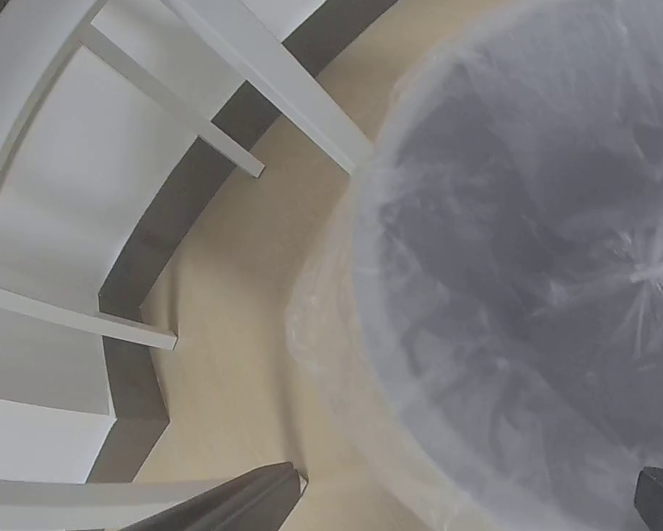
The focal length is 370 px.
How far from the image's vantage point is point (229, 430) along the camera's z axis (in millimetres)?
513

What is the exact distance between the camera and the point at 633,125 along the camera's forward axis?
14.5cm

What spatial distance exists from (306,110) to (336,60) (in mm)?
504

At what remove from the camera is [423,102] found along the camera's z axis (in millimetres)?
158

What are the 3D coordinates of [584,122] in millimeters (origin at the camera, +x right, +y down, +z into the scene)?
(126, -79, 157)

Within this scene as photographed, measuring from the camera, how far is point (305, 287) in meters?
0.499

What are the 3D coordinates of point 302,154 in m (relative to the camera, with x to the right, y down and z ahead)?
(-0.052, -0.179, 0.618)

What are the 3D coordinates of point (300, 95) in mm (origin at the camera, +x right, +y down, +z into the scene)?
(-26, -115, 253)

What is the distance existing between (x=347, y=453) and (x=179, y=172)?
0.564 m

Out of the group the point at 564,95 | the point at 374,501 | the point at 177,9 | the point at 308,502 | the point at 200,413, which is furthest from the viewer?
the point at 200,413

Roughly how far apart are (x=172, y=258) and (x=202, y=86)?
0.333 meters

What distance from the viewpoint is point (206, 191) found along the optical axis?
74.0 centimetres

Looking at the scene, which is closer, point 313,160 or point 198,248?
point 313,160

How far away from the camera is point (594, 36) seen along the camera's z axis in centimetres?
12.9

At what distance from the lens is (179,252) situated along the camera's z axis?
0.768 metres

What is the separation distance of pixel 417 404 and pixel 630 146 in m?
0.181

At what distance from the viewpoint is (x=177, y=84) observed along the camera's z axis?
1.986 ft

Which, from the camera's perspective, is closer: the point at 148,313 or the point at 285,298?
the point at 285,298

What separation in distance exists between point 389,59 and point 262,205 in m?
0.317

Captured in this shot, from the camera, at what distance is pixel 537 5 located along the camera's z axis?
13.4cm

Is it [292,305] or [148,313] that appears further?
[148,313]

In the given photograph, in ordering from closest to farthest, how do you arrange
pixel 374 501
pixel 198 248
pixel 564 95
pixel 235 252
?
pixel 564 95 → pixel 374 501 → pixel 235 252 → pixel 198 248

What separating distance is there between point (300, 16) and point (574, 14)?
608 mm
